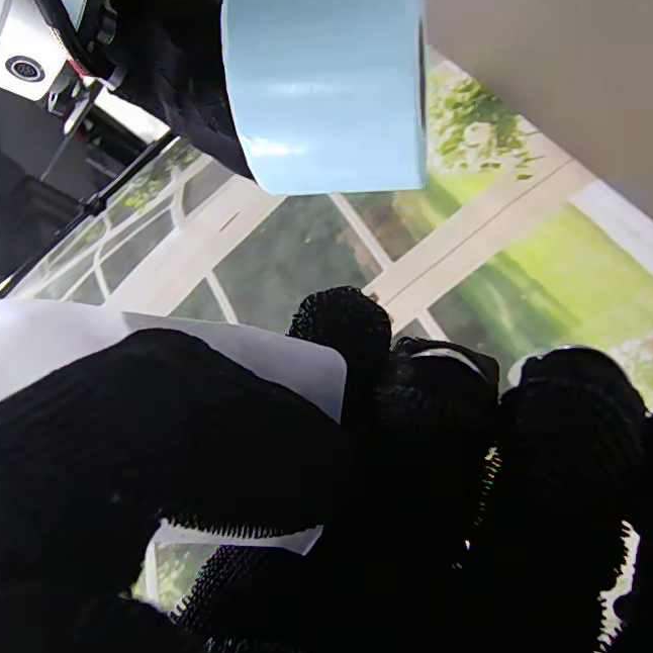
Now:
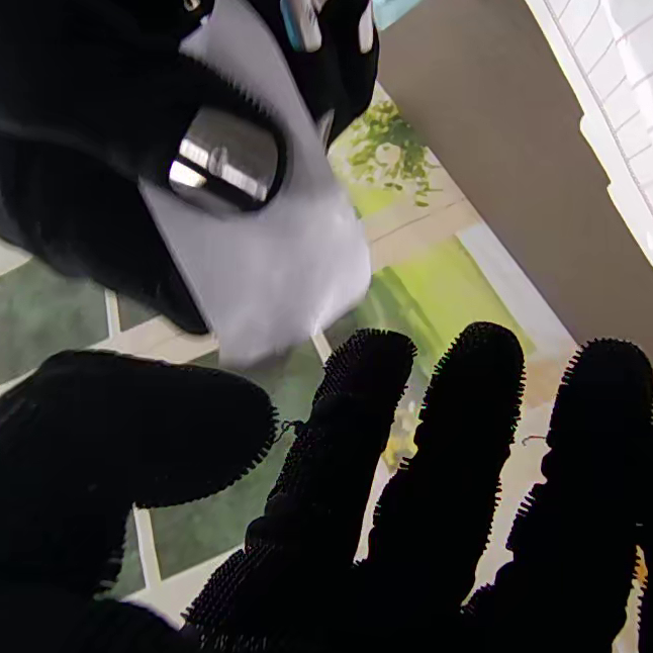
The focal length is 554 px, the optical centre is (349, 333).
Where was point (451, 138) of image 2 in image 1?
[544, 98]
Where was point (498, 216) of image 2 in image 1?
[614, 170]
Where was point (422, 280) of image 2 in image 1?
[540, 257]
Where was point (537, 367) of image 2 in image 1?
out of view
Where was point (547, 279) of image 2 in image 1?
out of view
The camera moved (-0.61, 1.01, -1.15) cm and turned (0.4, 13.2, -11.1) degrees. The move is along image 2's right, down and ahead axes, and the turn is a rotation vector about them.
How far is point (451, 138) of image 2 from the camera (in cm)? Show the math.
Same point in image 1: (544, 98)
Lens distortion: small
Without the rotation = (544, 98) rotated by (-0.4, -13.2, 11.1) degrees = (447, 144)
Parallax in y = 144 − 138 = 6 px, too small to triangulate
Depth ≈ 56.3 cm
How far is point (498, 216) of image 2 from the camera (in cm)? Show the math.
Same point in image 1: (614, 170)
Lens distortion: small
Without the rotation = (614, 170) rotated by (-0.4, -13.2, 11.1) degrees = (494, 225)
Parallax in y = 225 − 216 = 9 px, too small to triangulate
Depth ≈ 54.5 cm
